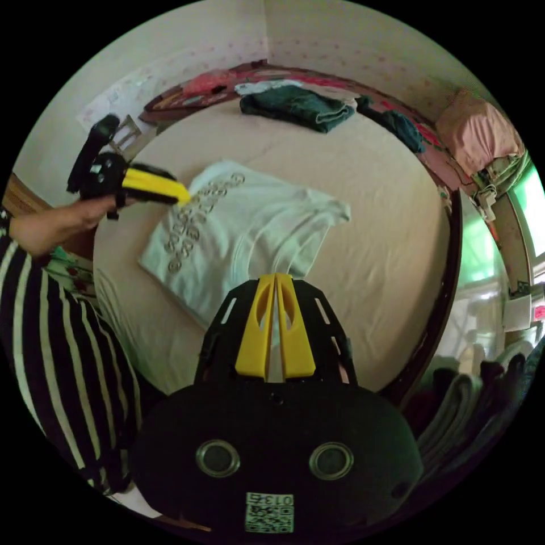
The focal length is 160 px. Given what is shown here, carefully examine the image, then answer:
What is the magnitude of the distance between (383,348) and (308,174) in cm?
29.6

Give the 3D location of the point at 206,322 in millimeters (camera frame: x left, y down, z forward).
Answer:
(87, 60, 190)

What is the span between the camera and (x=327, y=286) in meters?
0.196

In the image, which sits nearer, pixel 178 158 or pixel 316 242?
pixel 316 242

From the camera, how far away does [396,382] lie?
0.158m

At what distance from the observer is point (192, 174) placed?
252 millimetres

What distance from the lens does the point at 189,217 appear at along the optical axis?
0.693 feet

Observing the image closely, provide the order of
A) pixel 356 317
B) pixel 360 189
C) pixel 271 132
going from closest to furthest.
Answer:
pixel 356 317, pixel 360 189, pixel 271 132

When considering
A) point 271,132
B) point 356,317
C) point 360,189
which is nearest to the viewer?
point 356,317

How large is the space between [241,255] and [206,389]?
0.168m

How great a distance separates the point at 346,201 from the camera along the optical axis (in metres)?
0.223

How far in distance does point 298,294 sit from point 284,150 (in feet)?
0.993

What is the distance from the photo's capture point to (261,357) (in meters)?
0.063

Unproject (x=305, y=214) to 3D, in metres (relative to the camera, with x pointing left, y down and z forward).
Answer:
(-0.045, -0.085, 0.209)

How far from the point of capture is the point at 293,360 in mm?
62

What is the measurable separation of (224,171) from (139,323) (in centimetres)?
29.4

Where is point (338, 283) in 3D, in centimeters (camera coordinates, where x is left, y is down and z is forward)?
(-8.4, 0.9, 19.6)

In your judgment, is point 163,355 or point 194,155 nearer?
point 163,355

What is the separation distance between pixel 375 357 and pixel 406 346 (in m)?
0.059

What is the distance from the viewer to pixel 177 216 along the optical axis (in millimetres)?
212

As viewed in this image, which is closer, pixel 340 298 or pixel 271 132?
pixel 340 298

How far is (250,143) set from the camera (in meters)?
0.267

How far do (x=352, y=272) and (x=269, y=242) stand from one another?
116 mm
